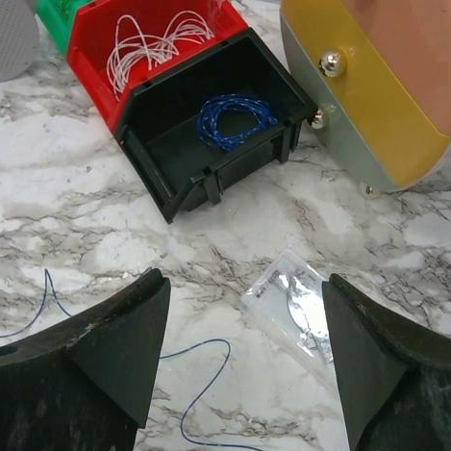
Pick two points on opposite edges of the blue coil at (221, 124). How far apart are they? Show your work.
True span ≈ 8.3 cm
Endpoints: (200, 137), (261, 101)
Span in pixels = sqrt((261 - 200)^2 + (137 - 101)^2) = 71 px
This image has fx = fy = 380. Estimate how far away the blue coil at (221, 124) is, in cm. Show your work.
Depth = focal length * true span / span in pixels = 380 * 8.3 / 71 = 44.4 cm
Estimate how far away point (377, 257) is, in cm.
40.0
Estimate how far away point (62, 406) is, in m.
0.072
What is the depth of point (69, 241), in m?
0.404
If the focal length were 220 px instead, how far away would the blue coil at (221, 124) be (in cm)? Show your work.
Depth = focal length * true span / span in pixels = 220 * 8.3 / 71 = 25.7 cm
